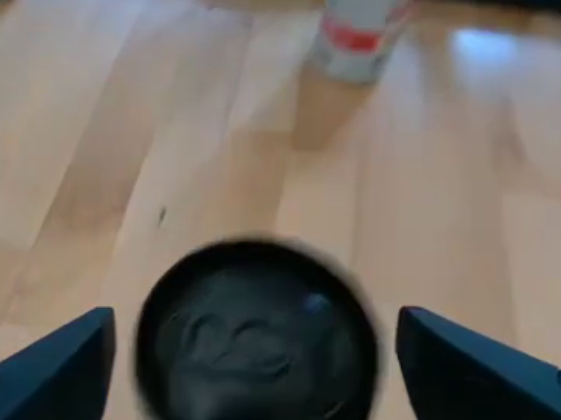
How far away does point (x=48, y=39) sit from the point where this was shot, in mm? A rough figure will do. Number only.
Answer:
383
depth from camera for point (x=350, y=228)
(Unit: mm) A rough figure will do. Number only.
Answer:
318
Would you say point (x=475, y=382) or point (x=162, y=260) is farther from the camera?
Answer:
point (x=162, y=260)
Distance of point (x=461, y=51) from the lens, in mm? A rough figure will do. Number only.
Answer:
433
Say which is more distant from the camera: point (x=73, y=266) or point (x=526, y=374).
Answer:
point (x=73, y=266)
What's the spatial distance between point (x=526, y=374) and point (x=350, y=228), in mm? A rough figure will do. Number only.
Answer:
242
